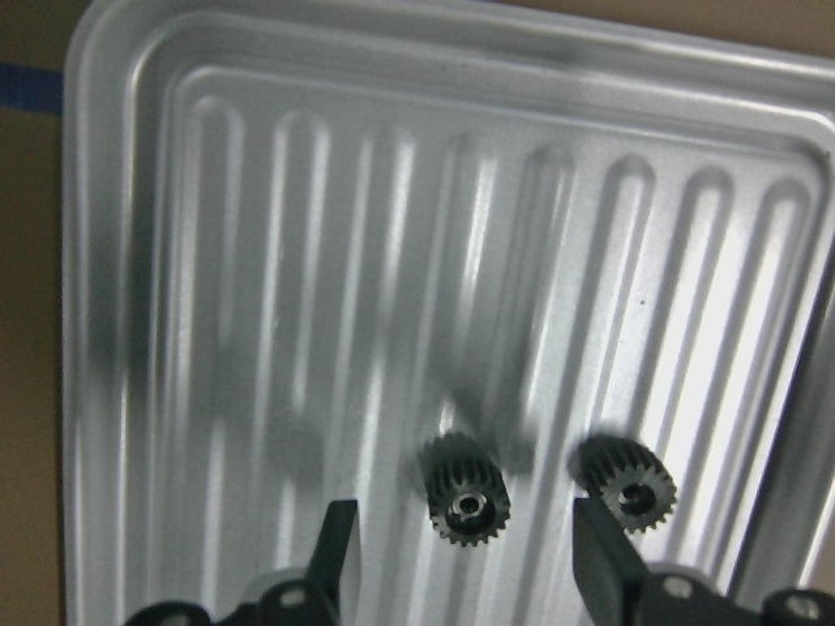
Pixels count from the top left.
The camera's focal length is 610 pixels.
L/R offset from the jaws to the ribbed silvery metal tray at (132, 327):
8.5 cm left
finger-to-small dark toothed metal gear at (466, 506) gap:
0.7 cm
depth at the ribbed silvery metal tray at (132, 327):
15.4 cm
